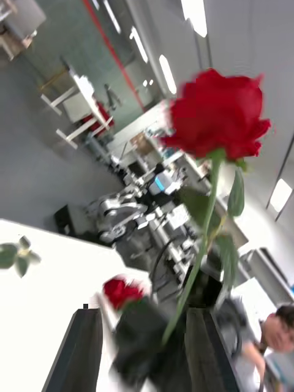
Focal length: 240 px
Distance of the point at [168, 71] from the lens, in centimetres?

Roughly 557.7 centimetres.

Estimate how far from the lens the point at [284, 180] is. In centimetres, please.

That's 397.9 centimetres.

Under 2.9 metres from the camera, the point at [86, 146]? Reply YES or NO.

NO.

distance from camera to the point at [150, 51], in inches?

Somewhere near 226.2 inches.

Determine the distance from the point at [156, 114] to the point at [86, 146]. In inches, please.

I get 90.1 inches.

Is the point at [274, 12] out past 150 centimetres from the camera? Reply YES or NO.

YES.

